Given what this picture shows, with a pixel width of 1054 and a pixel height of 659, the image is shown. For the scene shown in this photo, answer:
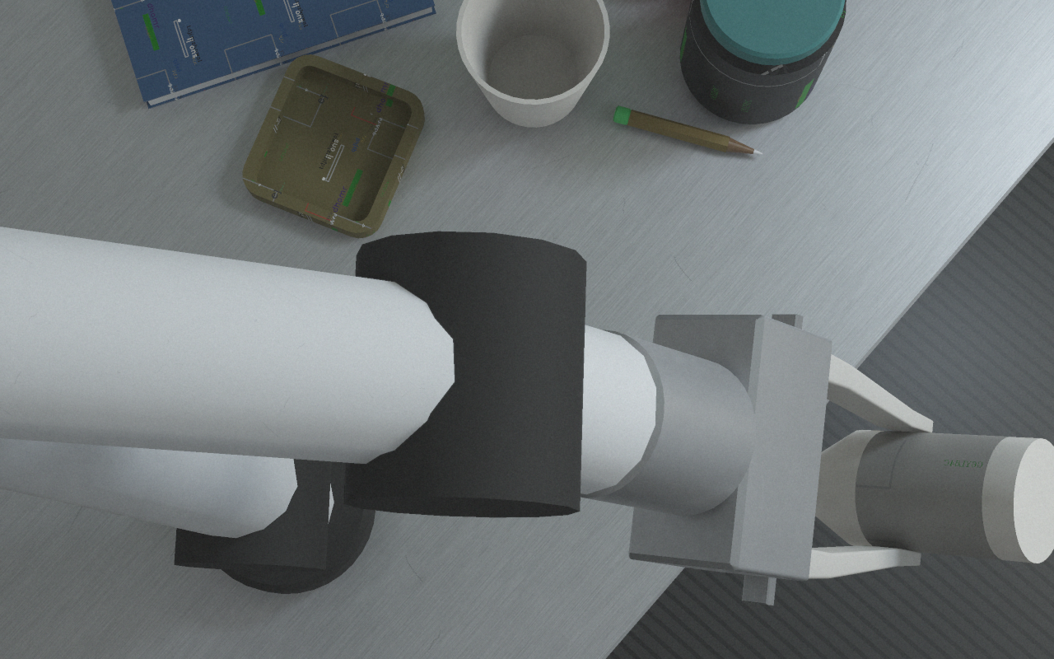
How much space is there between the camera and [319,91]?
1.10 meters

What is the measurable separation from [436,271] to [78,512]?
56.1cm

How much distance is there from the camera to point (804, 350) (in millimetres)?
723

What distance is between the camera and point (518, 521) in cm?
105.7

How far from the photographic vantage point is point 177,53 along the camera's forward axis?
1.10 metres

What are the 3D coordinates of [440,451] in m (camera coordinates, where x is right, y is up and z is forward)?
(-0.027, -0.039, 0.558)

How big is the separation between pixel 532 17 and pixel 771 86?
16.2 centimetres

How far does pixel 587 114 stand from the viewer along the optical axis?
1.10 metres

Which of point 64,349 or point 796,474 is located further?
point 796,474

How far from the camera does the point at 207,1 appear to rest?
1.10 meters

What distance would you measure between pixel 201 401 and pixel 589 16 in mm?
585

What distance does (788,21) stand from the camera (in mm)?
988

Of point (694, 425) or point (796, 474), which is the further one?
point (796, 474)

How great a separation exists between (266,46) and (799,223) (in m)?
0.35

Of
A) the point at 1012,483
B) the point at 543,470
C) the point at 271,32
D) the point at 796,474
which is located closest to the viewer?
the point at 543,470

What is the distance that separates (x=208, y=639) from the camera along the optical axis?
1.05 meters

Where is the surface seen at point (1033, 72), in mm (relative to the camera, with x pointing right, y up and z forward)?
(317, 160, 1106)
